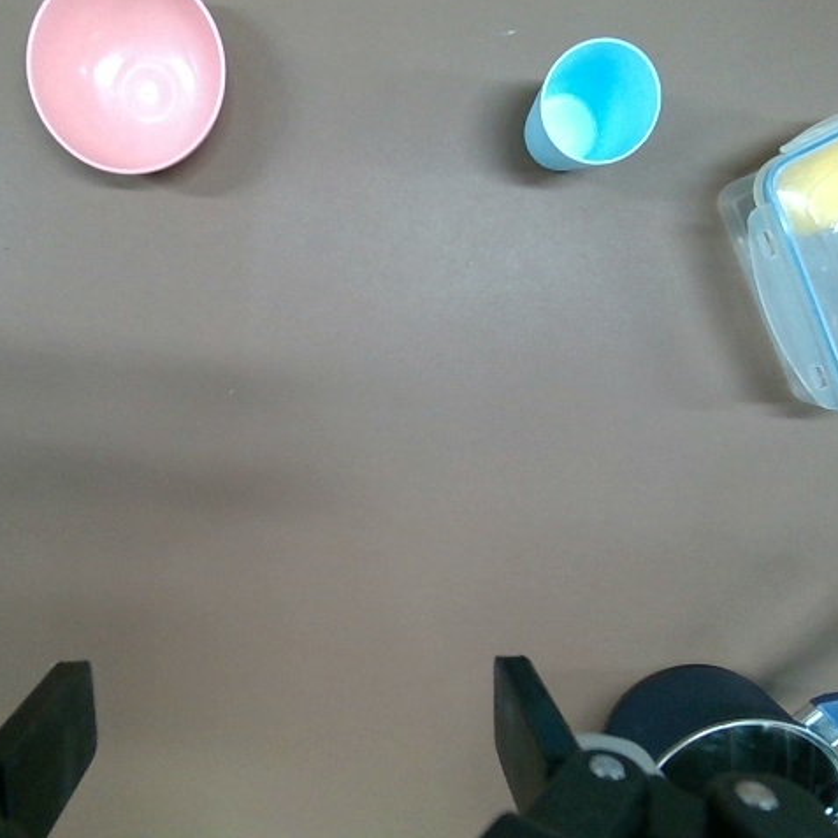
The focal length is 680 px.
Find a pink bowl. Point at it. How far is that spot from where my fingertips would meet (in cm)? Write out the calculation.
Where the fingertips would meet: at (296, 666), depth: about 16.4 cm
Pink bowl: at (123, 69), depth: about 48.8 cm
Ahead = object depth - fingertip depth = 48.8 - 16.4 = 32.4 cm
Right of the fingertips: about -14.7 cm
Down from the fingertips: about -31.3 cm
Total distance = sqrt(ahead^2 + right^2 + down^2) = sqrt(32.4^2 + (-14.7)^2 + (-31.3)^2) = 47.4 cm
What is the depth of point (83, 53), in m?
0.475
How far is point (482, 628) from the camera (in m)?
0.585
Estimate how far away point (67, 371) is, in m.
0.546
